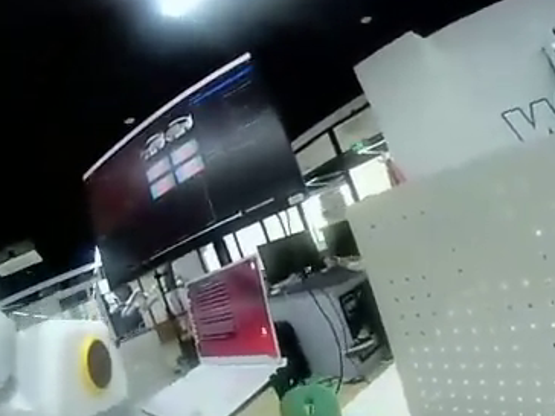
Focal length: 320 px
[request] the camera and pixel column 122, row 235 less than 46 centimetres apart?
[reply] no
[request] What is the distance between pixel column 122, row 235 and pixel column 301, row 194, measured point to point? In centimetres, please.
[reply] Around 48.2 centimetres, point to point.
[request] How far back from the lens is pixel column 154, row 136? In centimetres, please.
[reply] Approximately 73.1 centimetres.
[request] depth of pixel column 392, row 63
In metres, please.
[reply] 2.705 metres, roughly.
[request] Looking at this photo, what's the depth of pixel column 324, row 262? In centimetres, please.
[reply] Looks like 312.1 centimetres.
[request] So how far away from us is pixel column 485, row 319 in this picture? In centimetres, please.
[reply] Approximately 29.9 centimetres.
